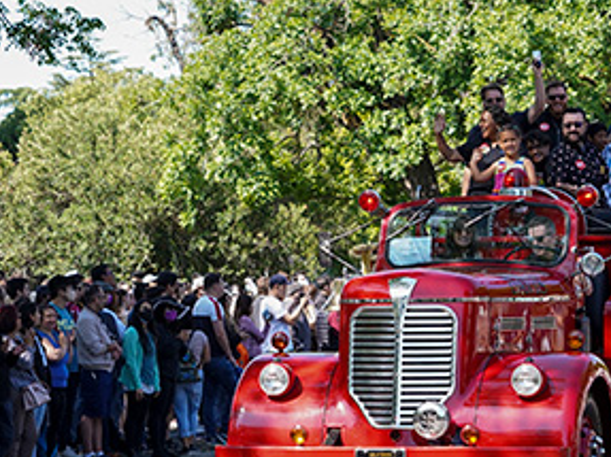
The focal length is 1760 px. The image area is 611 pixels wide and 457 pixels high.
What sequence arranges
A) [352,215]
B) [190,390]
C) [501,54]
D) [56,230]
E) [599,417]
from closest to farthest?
[599,417] → [190,390] → [501,54] → [56,230] → [352,215]

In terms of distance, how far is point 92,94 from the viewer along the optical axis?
215 feet

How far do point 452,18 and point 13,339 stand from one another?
21127mm

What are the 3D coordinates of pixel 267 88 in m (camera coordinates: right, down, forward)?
(-0.80, -2.96, 37.10)

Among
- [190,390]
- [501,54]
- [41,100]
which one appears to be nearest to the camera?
[190,390]

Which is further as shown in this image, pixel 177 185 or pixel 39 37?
pixel 177 185

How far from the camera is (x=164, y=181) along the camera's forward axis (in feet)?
133

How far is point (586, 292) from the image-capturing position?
13515 millimetres

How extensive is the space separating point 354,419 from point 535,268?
2017mm

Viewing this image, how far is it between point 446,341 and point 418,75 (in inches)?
946

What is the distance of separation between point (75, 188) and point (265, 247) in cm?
582

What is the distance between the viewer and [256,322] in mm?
23809

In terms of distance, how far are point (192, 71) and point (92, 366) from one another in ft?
70.2

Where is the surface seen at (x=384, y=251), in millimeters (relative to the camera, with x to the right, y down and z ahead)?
(625, 186, 13907)

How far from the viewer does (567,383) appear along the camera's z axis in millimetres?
11997

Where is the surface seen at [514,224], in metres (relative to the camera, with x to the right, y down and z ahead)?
(1.62, -0.03, 13.62)

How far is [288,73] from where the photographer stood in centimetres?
3704

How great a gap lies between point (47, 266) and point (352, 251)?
3766cm

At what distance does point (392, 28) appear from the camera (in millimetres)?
37528

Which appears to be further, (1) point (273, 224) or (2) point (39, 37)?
(1) point (273, 224)

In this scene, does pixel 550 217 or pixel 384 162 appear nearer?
pixel 550 217

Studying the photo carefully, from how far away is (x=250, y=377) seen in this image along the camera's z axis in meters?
12.7

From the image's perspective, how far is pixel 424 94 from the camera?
36667mm
